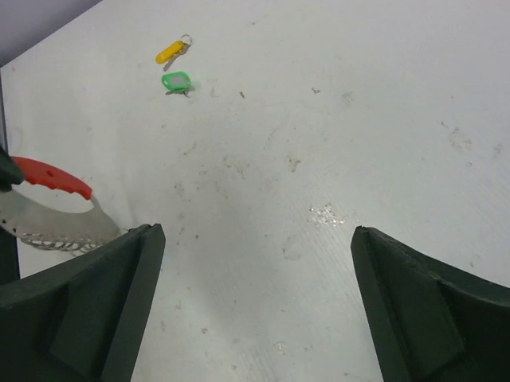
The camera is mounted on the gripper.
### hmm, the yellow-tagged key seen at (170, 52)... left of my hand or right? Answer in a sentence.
Relative to the end effector, the yellow-tagged key seen at (170, 52) falls on the left.

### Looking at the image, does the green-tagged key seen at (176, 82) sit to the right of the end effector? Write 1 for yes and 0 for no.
0

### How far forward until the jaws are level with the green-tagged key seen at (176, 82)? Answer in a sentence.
The fingertips would come level with the green-tagged key seen at (176, 82) after a forward move of 32.1 cm.

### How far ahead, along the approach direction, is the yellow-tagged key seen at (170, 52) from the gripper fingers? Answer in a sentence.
Along the gripper's pointing direction, the yellow-tagged key seen at (170, 52) lies ahead of the fingertips by 39.2 cm.

